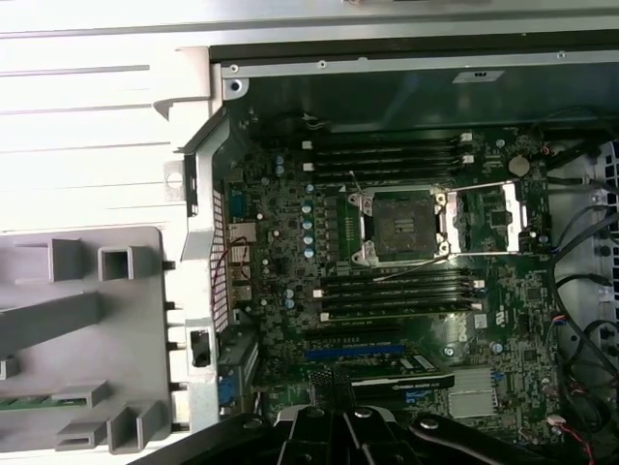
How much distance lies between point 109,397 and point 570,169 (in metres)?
0.510

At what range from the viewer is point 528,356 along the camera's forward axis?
36.2 centimetres

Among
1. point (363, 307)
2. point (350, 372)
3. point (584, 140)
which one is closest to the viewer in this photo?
point (350, 372)

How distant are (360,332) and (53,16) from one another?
0.437 meters

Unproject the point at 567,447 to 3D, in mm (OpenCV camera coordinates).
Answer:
(244, 198, 357)

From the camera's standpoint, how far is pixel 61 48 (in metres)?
0.383

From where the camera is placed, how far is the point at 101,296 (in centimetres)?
37.1

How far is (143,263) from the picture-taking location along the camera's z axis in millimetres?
358

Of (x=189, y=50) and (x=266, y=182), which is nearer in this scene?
(x=189, y=50)

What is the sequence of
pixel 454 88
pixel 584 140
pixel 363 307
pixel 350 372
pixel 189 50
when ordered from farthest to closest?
pixel 584 140 > pixel 363 307 > pixel 350 372 > pixel 454 88 > pixel 189 50

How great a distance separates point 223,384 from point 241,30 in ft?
1.104

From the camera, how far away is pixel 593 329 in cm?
35.5

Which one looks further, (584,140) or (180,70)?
(584,140)

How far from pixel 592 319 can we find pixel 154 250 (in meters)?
0.439

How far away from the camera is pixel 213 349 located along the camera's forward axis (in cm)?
21.0

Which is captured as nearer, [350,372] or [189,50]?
[189,50]

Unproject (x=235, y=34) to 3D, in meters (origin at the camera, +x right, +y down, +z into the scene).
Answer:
(-0.073, -0.205, 0.387)

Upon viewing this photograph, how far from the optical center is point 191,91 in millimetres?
212

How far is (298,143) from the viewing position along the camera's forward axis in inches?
14.01

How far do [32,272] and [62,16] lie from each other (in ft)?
0.847

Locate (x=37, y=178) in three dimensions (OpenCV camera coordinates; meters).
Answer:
(-0.269, -0.057, 0.378)

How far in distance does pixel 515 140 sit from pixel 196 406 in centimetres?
35.8

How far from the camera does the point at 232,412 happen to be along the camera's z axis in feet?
0.809
